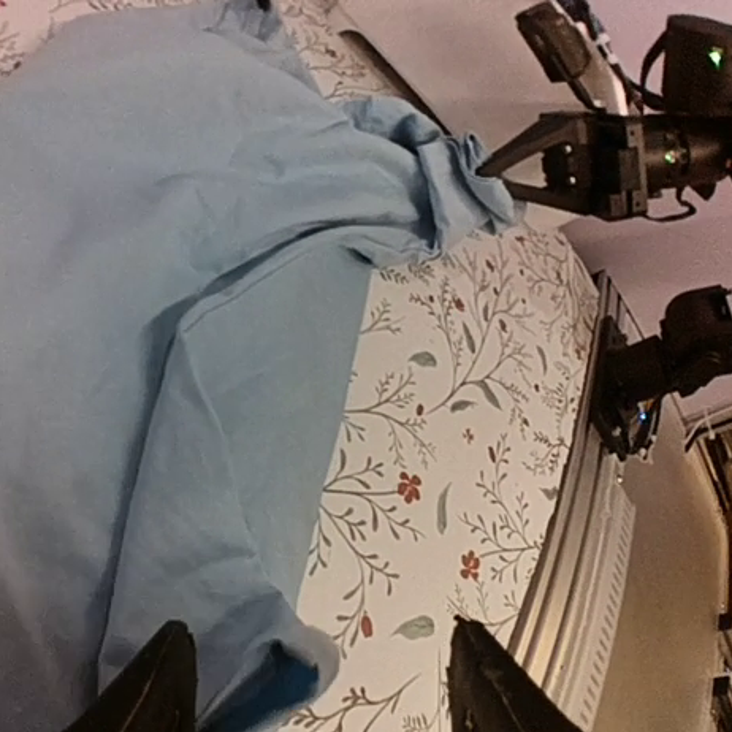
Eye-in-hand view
The gripper is lined up with the blue cloth at (92, 423) once it moves 0.073 metres left and 0.004 metres up.
The camera sees the blue cloth at (92, 423) at a depth of 0.160 metres.
